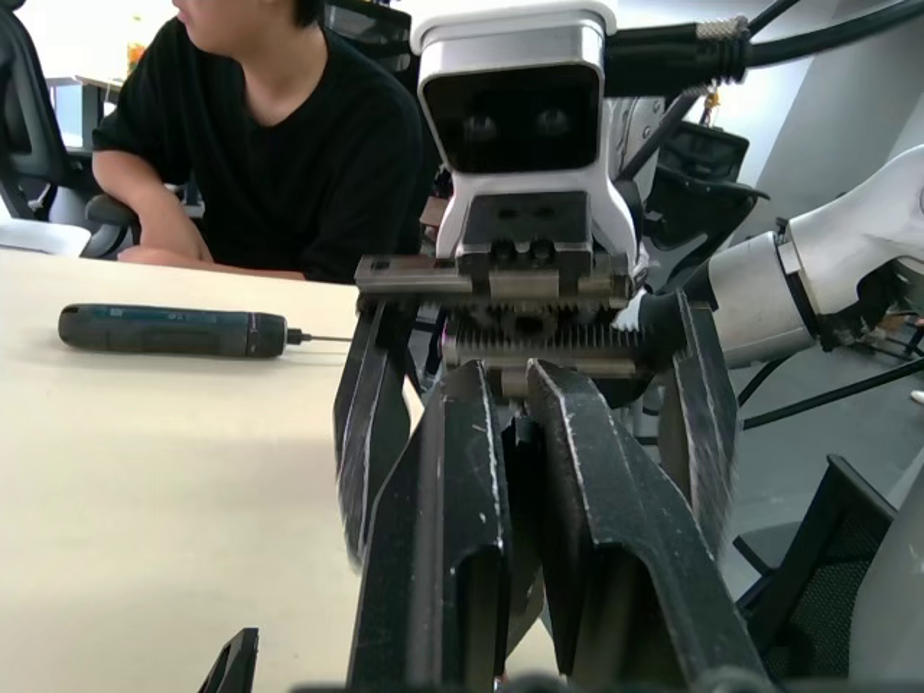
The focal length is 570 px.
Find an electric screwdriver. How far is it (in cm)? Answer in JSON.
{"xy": [173, 331], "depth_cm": 47.2}
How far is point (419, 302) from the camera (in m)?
0.152
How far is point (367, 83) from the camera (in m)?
0.853
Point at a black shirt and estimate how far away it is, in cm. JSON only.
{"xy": [275, 146], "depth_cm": 87.2}
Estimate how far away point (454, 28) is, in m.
0.122
